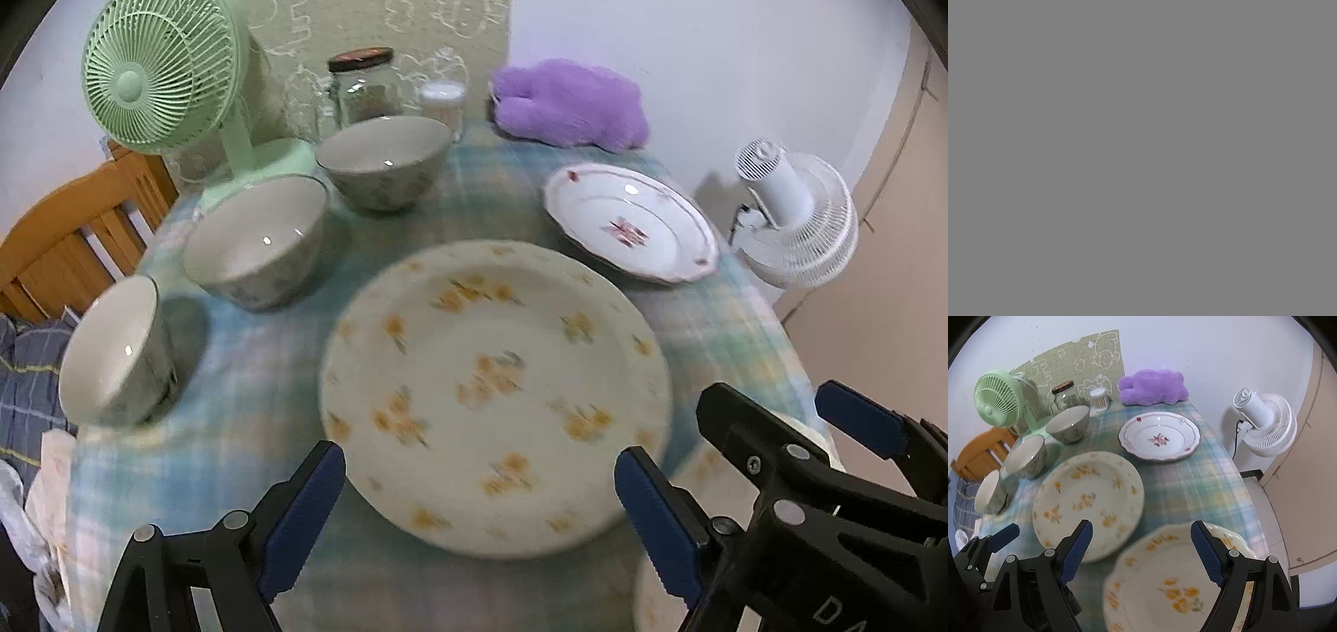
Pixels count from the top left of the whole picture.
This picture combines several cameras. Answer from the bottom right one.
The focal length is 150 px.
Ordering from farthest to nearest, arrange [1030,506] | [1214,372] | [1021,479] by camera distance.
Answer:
[1214,372], [1021,479], [1030,506]

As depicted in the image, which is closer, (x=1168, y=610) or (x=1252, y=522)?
(x=1168, y=610)

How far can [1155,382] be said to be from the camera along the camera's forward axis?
38.5 cm

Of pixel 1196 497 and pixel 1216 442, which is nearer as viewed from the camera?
pixel 1196 497

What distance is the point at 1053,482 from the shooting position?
257 millimetres

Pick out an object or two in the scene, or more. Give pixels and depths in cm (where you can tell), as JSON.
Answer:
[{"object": "white fan", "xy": [1267, 425]}, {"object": "cotton-swab tub", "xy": [1100, 398], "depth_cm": 41.4}]

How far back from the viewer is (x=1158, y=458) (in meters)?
0.263

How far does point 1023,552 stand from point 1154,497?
284 mm

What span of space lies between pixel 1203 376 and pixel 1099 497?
563mm

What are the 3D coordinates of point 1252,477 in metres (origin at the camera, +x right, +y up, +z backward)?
(0.984, 0.041, -1.059)

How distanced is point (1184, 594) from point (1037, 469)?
37.0cm

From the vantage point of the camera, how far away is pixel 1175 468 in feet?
0.933

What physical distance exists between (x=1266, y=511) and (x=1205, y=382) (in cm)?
107.1

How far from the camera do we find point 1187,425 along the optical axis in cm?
32.1

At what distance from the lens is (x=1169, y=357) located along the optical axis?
0.375m

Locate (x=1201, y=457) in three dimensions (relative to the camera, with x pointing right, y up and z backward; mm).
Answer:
(126, 53, -295)

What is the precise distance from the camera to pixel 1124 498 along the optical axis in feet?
0.747

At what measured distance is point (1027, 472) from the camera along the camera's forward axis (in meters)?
0.259
